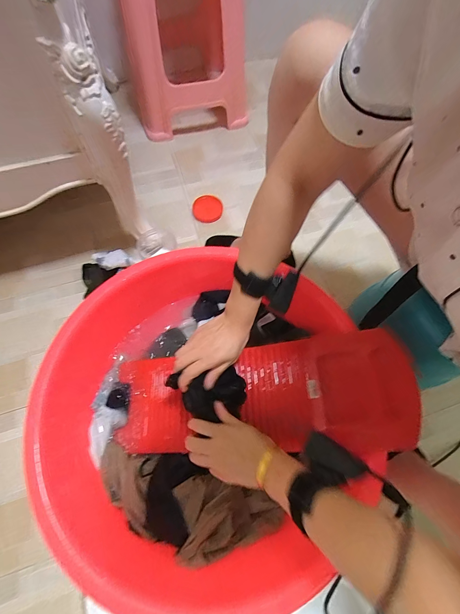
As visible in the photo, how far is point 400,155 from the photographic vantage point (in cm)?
34.8

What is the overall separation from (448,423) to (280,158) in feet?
2.322

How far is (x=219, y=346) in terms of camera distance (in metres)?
0.435

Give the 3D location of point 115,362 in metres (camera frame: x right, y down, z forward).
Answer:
(-0.260, 0.125, 0.618)

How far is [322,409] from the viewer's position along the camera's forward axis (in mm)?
454

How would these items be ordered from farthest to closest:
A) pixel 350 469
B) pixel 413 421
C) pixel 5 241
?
pixel 5 241
pixel 413 421
pixel 350 469

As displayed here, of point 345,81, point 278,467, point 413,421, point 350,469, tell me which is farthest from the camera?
point 413,421

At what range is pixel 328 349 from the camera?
49.4 centimetres

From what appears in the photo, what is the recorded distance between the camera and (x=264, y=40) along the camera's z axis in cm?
106.8

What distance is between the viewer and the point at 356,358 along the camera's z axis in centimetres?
47.0

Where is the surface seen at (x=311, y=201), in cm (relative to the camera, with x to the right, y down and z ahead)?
(11.0, -14.2, 36.8)

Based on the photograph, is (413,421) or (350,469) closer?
(350,469)

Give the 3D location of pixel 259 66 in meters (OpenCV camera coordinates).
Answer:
(0.124, -1.009, 1.145)

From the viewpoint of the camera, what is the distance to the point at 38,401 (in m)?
0.476

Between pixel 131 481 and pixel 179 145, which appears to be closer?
pixel 131 481

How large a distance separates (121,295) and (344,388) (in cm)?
46.5

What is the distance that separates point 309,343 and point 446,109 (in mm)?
378

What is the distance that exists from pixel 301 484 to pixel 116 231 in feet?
3.129

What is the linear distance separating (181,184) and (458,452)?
1.040m

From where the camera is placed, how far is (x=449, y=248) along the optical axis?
24.9 centimetres

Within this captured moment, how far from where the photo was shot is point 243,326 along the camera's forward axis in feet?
1.428

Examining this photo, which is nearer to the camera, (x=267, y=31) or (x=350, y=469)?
(x=350, y=469)

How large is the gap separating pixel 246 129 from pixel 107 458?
3.617 feet
